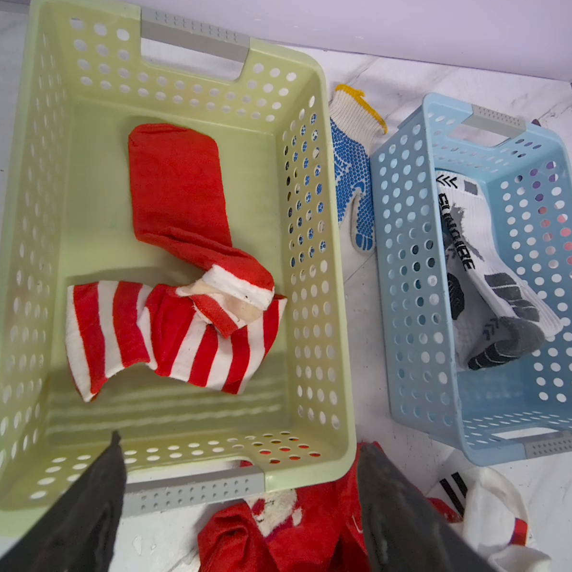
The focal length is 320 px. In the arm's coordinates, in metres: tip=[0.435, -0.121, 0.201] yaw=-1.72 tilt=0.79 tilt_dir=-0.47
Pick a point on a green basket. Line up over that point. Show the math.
Green basket: pixel (11, 246)
Going straight down, the gripper lands at: (179, 407)
Offset right in the image ≈ -0.102 m
Offset up in the image ≈ 0.086 m
Image right, in the arm's axes = (cos(yaw), sin(yaw)) = (cos(-1.72), sin(-1.72)) = (-0.149, -0.989)
Image up, in the arm's axes = (-sin(yaw), cos(yaw)) = (0.989, -0.149)
Move = offset right · image right + offset up · image up = -0.102 · (-0.149, -0.989) + 0.086 · (0.989, -0.149) = (0.100, 0.088) m
Goal = tip + move = (0.435, -0.121) + (0.100, 0.088) = (0.535, -0.033) m
Distance to move = √(0.100² + 0.088²) = 0.133 m
Already lined up (within 0.02 m)? 0.133 ≥ 0.02, so no
